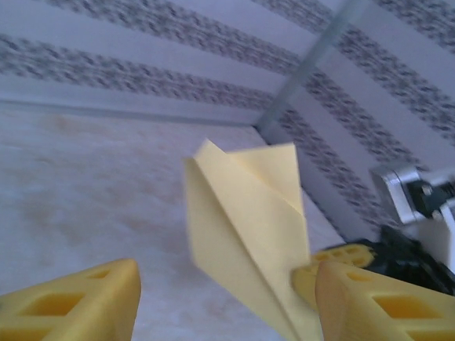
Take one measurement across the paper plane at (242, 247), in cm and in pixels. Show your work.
Actual span ≈ 9.8 cm
Edges: (192, 254), (307, 238)
Span in pixels = sqrt((307 - 192)^2 + (254 - 238)^2) = 116 px
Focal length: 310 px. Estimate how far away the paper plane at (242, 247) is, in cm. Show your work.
Depth = focal length * actual span / span in pixels = 310 * 9.8 / 116 = 26.2 cm
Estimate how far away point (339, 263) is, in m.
0.088
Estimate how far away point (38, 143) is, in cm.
48.3
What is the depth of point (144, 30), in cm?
57.8
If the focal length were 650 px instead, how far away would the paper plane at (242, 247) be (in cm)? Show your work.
Depth = focal length * actual span / span in pixels = 650 * 9.8 / 116 = 54.9 cm
